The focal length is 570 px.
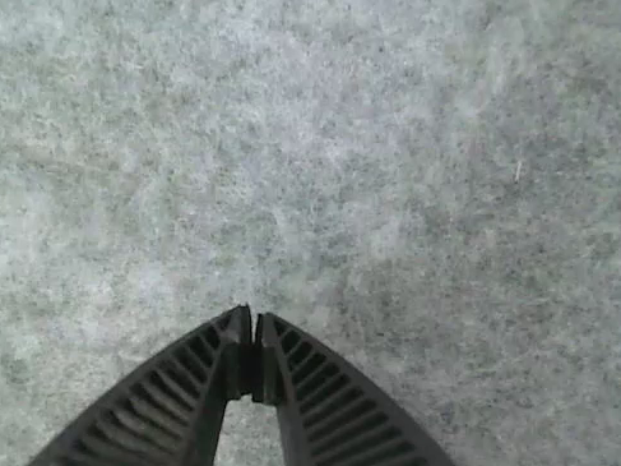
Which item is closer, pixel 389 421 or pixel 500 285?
pixel 389 421

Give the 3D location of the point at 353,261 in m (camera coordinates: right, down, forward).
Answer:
(0.010, 0.007, 0.139)

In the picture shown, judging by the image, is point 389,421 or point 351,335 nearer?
point 389,421

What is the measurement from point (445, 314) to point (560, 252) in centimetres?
3.1

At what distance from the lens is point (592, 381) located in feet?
0.443

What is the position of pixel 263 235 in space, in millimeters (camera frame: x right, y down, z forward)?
(-12, 1, 141)

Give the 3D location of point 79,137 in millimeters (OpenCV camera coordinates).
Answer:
(-59, -24, 145)

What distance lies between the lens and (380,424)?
0.310 feet

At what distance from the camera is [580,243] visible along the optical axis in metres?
0.139

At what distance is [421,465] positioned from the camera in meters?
0.085

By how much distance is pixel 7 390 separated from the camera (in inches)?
5.41

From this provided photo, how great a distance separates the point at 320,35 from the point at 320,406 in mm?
94

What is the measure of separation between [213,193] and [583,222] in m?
0.089

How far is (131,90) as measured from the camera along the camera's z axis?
14.6cm

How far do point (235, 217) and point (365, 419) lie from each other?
0.065 metres

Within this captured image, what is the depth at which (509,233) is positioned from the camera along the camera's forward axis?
0.457 ft

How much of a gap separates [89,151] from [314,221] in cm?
6.0

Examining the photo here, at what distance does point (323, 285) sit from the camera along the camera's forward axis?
139 millimetres

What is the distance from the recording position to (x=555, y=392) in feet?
0.442

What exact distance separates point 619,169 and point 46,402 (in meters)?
0.148
